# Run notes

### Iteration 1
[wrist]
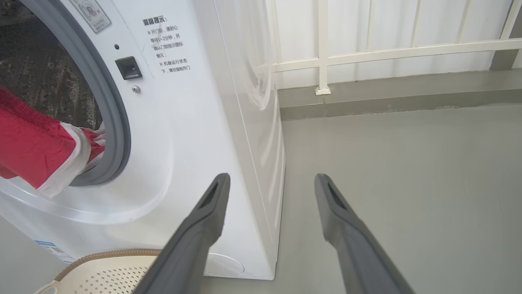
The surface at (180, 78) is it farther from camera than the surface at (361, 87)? no
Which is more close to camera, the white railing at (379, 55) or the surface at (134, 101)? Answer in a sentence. That would be the surface at (134, 101).
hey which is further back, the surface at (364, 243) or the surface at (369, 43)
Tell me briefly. Probably the surface at (369, 43).
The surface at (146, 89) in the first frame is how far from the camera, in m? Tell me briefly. Approximately 0.248 m.

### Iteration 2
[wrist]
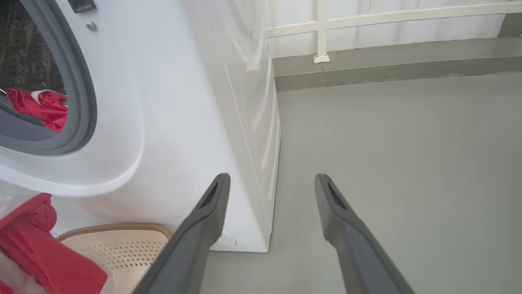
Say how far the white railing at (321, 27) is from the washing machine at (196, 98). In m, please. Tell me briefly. Straight line: 1.007 m.
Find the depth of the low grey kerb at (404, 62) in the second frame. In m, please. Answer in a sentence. I'd say 0.932 m.
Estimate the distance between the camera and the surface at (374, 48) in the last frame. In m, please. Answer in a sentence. It's about 1.146 m away.
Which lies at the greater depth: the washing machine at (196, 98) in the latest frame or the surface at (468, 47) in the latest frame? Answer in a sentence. The surface at (468, 47) in the latest frame is the farther one.
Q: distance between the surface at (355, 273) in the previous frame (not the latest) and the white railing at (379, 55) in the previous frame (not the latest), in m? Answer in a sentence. It's about 1.234 m.
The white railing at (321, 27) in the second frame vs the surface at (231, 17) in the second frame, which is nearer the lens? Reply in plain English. The surface at (231, 17) in the second frame, by the look of it.
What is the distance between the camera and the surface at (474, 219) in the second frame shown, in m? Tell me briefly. Close to 0.433 m.
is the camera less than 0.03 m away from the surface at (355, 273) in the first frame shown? no
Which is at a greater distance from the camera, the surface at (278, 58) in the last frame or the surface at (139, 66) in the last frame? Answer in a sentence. The surface at (278, 58) in the last frame, it's more distant.
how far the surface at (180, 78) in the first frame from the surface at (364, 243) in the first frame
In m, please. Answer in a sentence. I get 0.213 m.
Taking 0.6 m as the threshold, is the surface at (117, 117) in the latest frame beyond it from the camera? no
